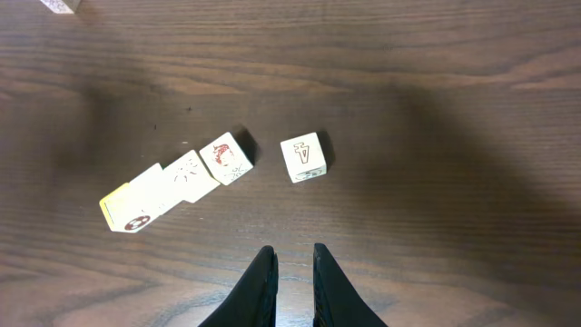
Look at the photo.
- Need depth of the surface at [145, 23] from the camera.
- The depth is 33.5cm.
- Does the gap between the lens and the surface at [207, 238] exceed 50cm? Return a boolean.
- False
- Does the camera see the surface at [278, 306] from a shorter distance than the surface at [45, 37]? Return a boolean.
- True
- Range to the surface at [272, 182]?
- Roughly 26.2cm from the viewpoint.
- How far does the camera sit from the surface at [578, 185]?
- The surface at [578, 185] sits about 23.0cm away.
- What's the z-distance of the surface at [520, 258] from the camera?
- Looks like 22.1cm.
